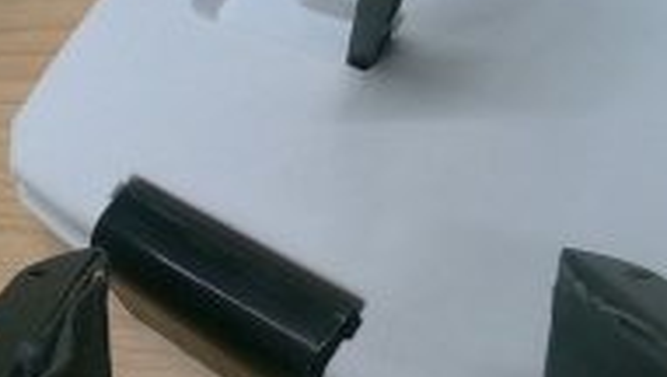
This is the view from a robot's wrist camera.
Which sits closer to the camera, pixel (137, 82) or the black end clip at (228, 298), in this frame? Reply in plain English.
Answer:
The black end clip at (228, 298) is closest.
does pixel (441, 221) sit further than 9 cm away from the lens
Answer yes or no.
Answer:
yes
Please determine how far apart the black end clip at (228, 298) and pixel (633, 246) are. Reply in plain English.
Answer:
I get 7.4 cm.
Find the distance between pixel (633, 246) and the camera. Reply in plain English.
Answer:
13.1 cm or so.
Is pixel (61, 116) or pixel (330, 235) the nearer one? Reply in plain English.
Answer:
Pixel (330, 235), it seems.
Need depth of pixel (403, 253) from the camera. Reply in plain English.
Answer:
Roughly 14.3 cm.
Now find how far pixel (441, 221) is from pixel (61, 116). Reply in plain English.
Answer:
Best guess: 10.6 cm.
